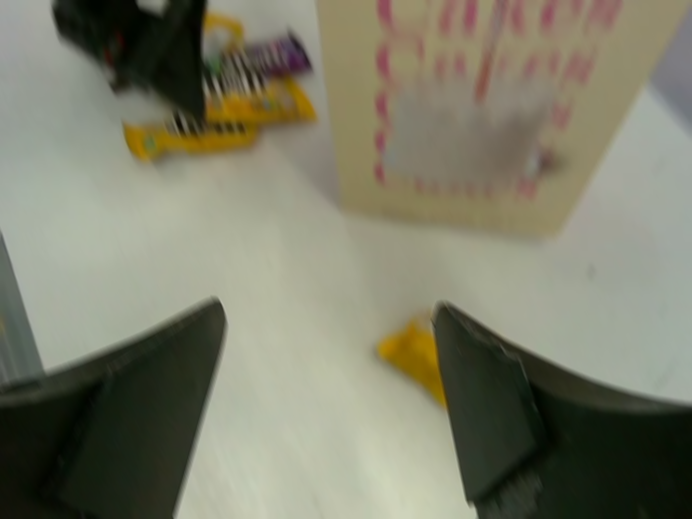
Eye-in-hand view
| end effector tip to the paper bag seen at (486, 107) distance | 0.214 m |
